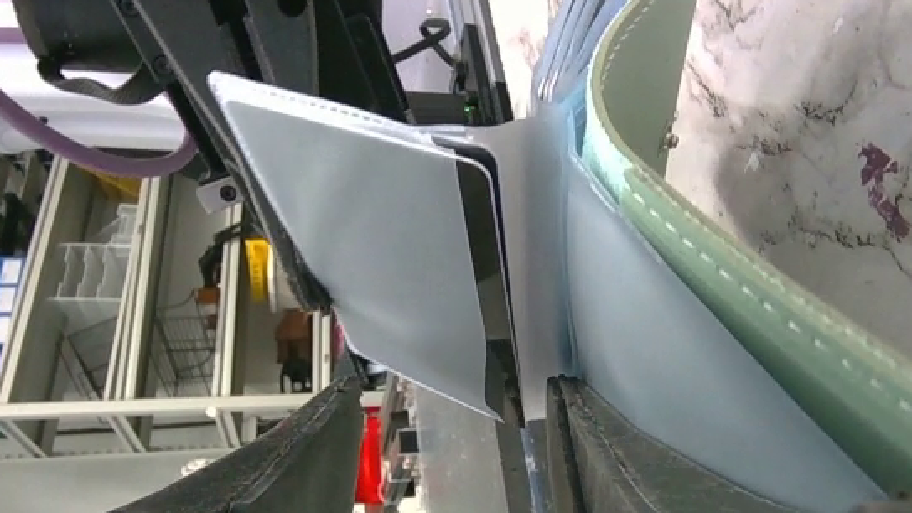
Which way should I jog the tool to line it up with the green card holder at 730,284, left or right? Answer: I'd say right.
